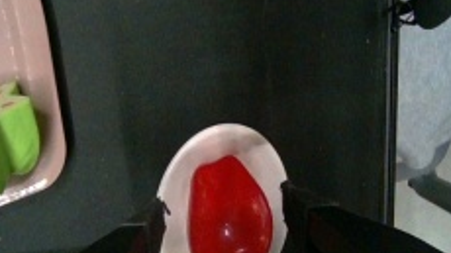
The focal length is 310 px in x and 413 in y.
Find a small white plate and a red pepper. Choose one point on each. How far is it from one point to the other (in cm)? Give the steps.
Small white plate: at (261, 151), depth ~ 21.1 cm
Red pepper: at (228, 212), depth ~ 17.2 cm
Difference across the image ~ 3.6 cm
Depth difference = 21.1 - 17.2 = 3.9 cm
Straight-line distance = sqrt(difference across the image**2 + depth difference**2) = sqrt(3.6**2 + 3.9**2) = 5.3 cm
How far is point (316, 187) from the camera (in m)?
0.24
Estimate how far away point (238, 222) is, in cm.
17.2
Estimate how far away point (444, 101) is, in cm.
43.2
